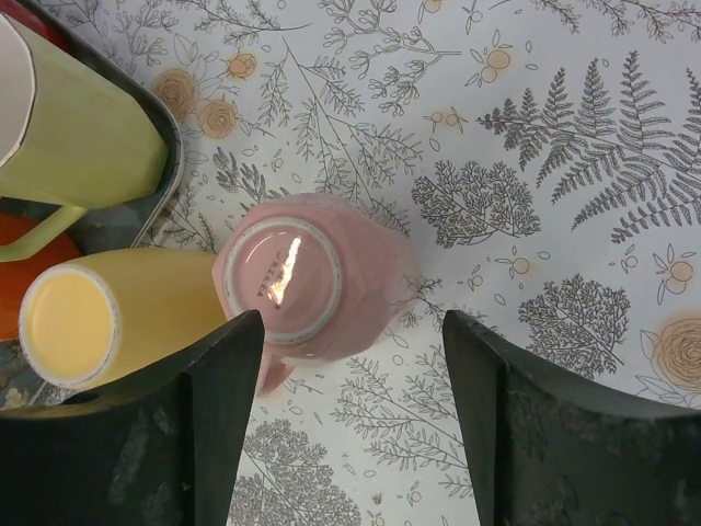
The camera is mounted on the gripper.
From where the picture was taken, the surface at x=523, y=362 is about 0.09 metres away.
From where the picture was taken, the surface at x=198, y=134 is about 0.30 metres away.
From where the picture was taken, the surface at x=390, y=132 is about 0.27 metres away.
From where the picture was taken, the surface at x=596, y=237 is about 0.24 metres away.
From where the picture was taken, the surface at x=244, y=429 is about 0.13 metres away.
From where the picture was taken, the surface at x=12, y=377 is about 0.32 metres away.
